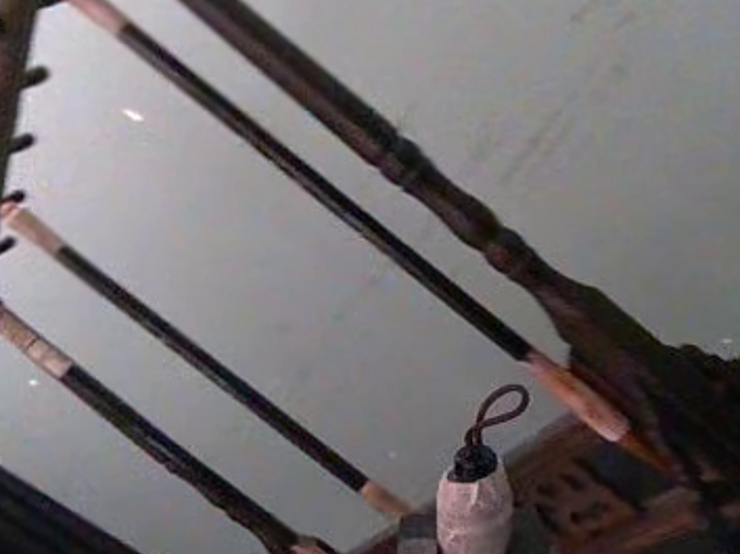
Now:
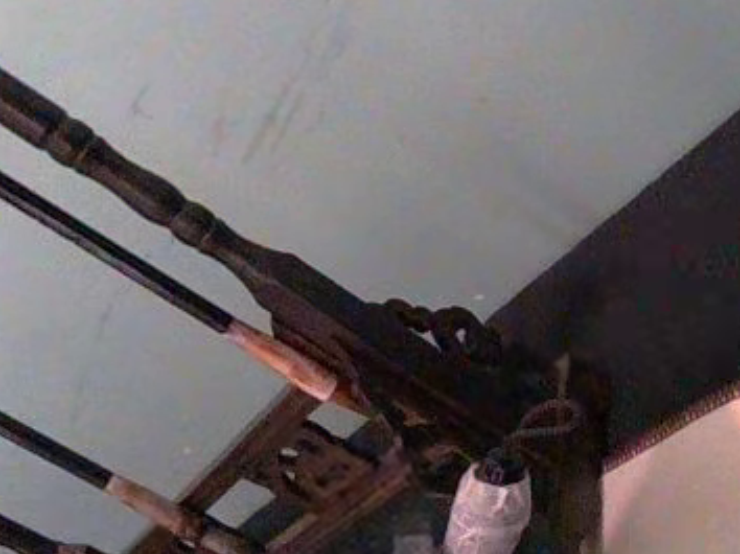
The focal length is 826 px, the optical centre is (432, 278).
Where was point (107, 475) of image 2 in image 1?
[362, 479]
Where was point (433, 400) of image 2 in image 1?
[729, 456]
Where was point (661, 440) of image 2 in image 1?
out of view
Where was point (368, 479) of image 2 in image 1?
[630, 524]
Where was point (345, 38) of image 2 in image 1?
[629, 67]
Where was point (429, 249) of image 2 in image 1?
[681, 287]
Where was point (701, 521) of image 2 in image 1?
out of view
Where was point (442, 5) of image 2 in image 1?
out of view
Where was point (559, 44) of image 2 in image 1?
out of view
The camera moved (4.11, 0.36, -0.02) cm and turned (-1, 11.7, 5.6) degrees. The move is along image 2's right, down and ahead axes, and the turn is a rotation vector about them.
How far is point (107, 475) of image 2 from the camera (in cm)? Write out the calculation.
Same point in image 1: (362, 479)
Lens distortion: small
Without the rotation = (362, 479) rotated by (1, -11.7, -5.6) degrees = (208, 485)
Shift in x = 208 - 107 = 101 px
Pixels from centre = 208 - 432 = -224 px
Depth = (focal length × move right - pixels from centre × move ahead) / shift = (826 × 4.11 - (-224) × (-0.02)) / 101 = (3394.86 - 4.48) / 101 = 3390.38 / 101 = 33.6 cm
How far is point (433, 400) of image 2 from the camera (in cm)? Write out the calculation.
Same point in image 1: (729, 456)
Lens distortion: small
Without the rotation = (729, 456) rotated by (1, -11.7, -5.6) degrees = (563, 412)
Shift in x = 563 - 433 = 130 px
Pixels from centre = 563 - 432 = 131 px
Depth = (focal length × move right - pixels from centre × move ahead) / shift = (826 × 4.11 - 131 × (-0.02)) / 130 = (3394.86 - (-2.62)) / 130 = 3397.48 / 130 = 26.1 cm
